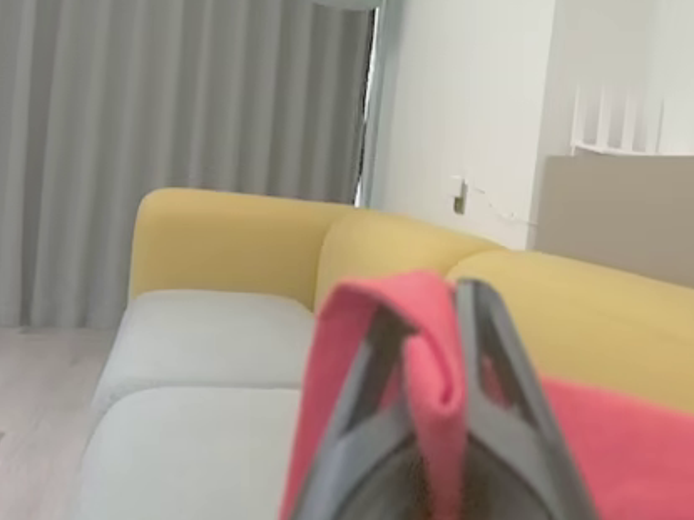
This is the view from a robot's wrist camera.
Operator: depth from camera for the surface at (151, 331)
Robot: About 2117mm.
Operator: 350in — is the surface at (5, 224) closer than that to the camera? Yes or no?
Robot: Yes.
